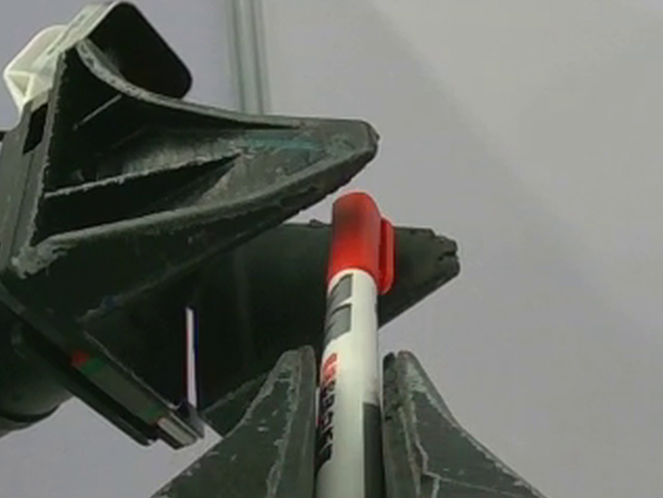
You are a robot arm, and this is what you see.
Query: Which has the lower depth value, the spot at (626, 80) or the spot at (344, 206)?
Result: The spot at (344, 206).
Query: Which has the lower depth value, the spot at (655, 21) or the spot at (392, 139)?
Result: The spot at (655, 21).
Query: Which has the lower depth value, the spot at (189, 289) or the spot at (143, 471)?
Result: The spot at (189, 289).
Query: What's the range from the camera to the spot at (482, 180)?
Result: 0.889 meters.
